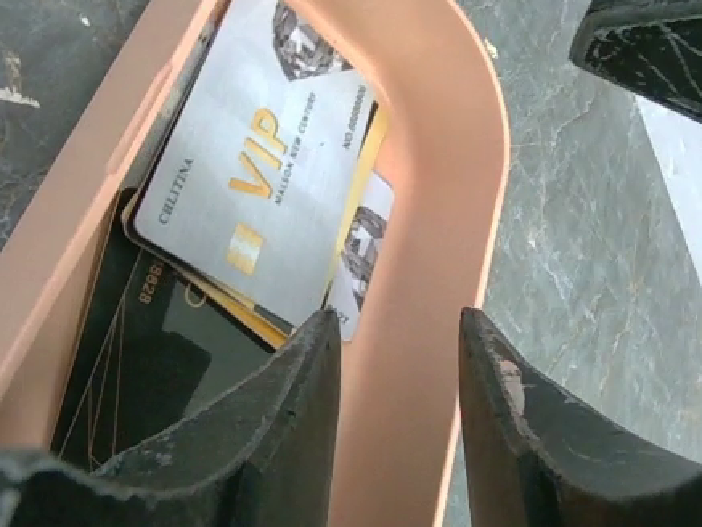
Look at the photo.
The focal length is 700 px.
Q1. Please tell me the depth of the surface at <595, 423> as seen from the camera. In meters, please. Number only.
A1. 0.085

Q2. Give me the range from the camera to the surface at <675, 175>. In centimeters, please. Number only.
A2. 44.4

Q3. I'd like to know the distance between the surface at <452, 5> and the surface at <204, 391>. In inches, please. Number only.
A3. 4.8

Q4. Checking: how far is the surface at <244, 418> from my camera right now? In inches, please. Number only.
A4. 3.6

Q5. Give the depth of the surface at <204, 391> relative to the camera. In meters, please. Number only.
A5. 0.163

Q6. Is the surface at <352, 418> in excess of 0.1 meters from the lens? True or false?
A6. true

